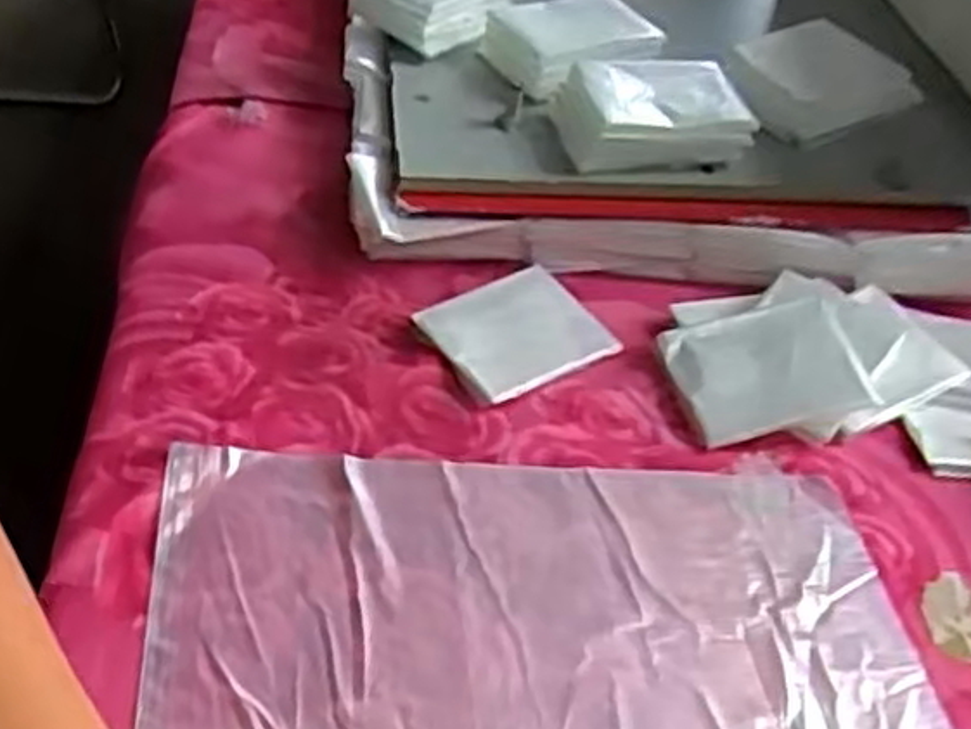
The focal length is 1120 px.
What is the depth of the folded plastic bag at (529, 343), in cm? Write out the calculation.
Opposite edges: (412, 316), (621, 349)
Real span ≈ 10.3 cm
Span in the image = sqrt((621 - 412)^2 + (349 - 316)^2) = 212 px
Distance = focal length * real span / span in the image = 1120 * 10.3 / 212 = 54.4 cm
